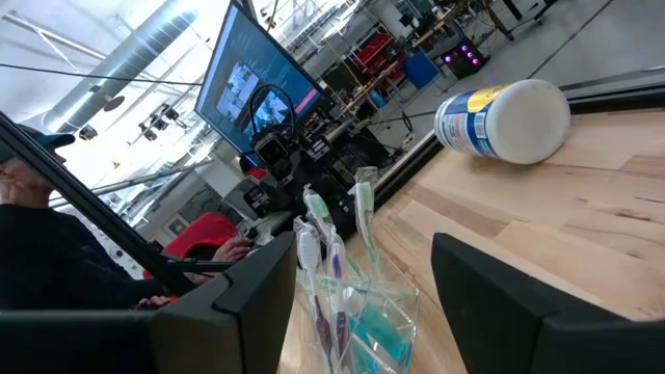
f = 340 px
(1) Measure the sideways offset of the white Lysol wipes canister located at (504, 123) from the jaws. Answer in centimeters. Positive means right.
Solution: 20.6
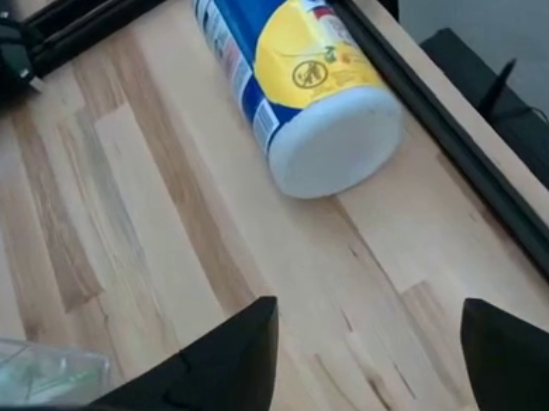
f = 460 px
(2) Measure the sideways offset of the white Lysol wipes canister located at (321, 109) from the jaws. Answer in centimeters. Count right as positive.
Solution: -1.5
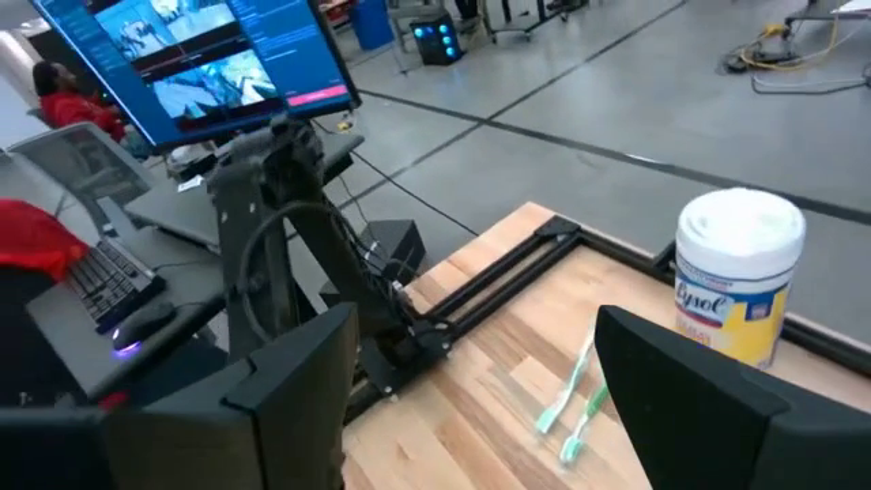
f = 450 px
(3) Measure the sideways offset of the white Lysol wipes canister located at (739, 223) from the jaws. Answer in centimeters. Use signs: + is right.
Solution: 28.2
